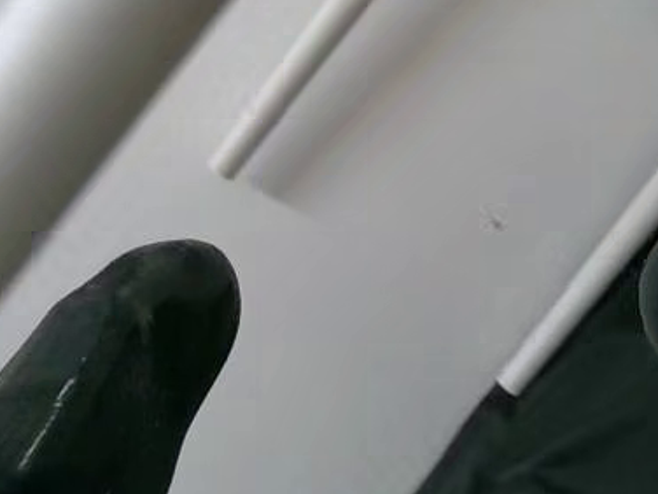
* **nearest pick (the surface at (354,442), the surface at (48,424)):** the surface at (48,424)
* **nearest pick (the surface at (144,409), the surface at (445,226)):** the surface at (144,409)
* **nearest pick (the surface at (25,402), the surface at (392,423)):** the surface at (25,402)
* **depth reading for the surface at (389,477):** 65.9 centimetres
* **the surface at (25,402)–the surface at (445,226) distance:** 57.3 centimetres
